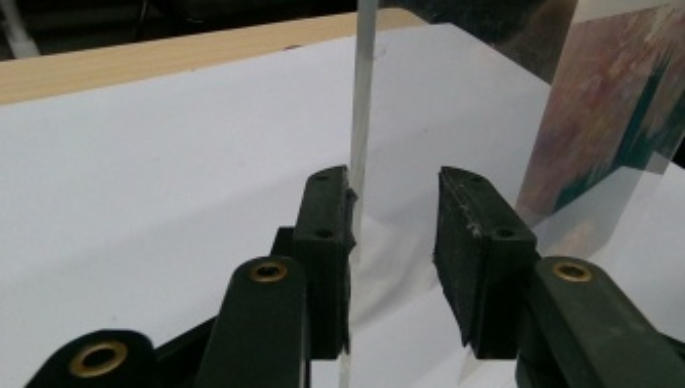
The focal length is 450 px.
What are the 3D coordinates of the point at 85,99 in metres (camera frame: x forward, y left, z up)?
(0.394, 0.220, 0.081)

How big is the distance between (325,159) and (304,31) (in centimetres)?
27.9

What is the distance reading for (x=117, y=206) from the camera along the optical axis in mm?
319

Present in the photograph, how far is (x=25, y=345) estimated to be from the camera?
9.56 inches

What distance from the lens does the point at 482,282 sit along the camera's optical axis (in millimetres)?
76

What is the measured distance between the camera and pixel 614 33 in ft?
0.463

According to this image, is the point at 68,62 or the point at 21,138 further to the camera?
the point at 68,62

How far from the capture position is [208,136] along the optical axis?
388 mm

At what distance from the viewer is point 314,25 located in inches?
24.34

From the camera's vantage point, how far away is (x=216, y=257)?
0.990 feet

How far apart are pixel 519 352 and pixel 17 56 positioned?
5.756ft

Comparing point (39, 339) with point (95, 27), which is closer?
point (39, 339)

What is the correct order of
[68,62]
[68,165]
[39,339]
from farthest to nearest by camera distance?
[68,62] > [68,165] > [39,339]

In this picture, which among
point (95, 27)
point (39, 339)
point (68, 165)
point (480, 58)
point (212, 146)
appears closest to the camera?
point (480, 58)

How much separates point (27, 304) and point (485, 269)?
27.8 cm

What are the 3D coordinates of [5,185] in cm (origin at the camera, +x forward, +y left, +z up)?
(31.5, 23.0, 0.5)

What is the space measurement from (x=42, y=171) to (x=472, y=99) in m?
0.337

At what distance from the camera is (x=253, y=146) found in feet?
1.273

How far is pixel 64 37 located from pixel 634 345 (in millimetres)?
1848

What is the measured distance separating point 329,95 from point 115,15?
1583 millimetres

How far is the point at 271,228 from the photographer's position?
328 millimetres

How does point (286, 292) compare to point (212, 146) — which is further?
point (212, 146)

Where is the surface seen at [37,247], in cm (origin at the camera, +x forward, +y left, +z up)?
(28.6, 19.0, -3.4)
